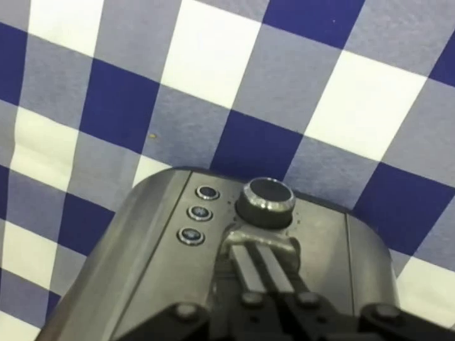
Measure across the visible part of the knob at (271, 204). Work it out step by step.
True size ≈ 2.5 cm
Edge pixels: (240, 193), (293, 213)
Apparent size = √((293 - 240)² + (213 - 193)²) = 57 px
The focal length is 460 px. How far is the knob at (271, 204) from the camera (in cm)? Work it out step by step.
Distance from the camera = focal length · true size / apparent size = 460 · 2.5 / 57 = 20.2 cm
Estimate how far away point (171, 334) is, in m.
0.11
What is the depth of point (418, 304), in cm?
26.4
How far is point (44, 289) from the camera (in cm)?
34.7
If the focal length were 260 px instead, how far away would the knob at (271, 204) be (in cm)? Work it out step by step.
Distance from the camera = focal length · true size / apparent size = 260 · 2.5 / 57 = 11.4 cm
